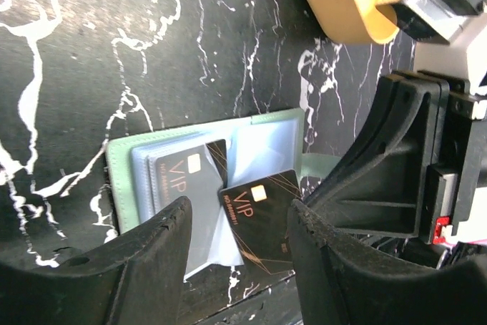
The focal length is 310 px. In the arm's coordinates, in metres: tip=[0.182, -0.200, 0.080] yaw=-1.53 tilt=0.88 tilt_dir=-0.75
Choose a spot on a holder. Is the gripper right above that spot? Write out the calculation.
Holder: pixel (113, 183)
Where the gripper would land: (185, 175)
Error right in the image ≈ -0.038 m
Error up in the image ≈ 0.001 m
Image right, in the arm's axes = (cos(yaw), sin(yaw)) = (cos(-1.53), sin(-1.53)) = (0.041, -0.999)
Image up, in the arm's axes = (-sin(yaw), cos(yaw)) = (0.999, 0.041)
Move = error right × image right + error up × image up = -0.038 × (0.041, -0.999) + 0.001 × (0.999, 0.041) = (-0.001, 0.038) m
Target = tip + move = (0.182, -0.200) + (-0.001, 0.038) = (0.181, -0.162) m
Distance to move = √((-0.001)² + 0.038²) = 0.038 m
Lined up (within 0.02 m)? 0.038 ≥ 0.02, so no
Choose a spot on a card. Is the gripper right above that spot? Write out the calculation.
Card: pixel (259, 215)
Where the gripper would land: (185, 175)
Error right in the image ≈ 0.050 m
Error up in the image ≈ -0.038 m
Image right, in the arm's axes = (cos(yaw), sin(yaw)) = (cos(-1.53), sin(-1.53)) = (0.041, -0.999)
Image up, in the arm's axes = (-sin(yaw), cos(yaw)) = (0.999, 0.041)
Move = error right × image right + error up × image up = 0.050 × (0.041, -0.999) + (-0.038) × (0.999, 0.041) = (-0.036, -0.052) m
Target = tip + move = (0.182, -0.200) + (-0.036, -0.052) = (0.146, -0.252) m
Distance to move = √((-0.036)² + (-0.052)²) = 0.063 m
Lined up (within 0.02 m)? 0.063 ≥ 0.02, so no
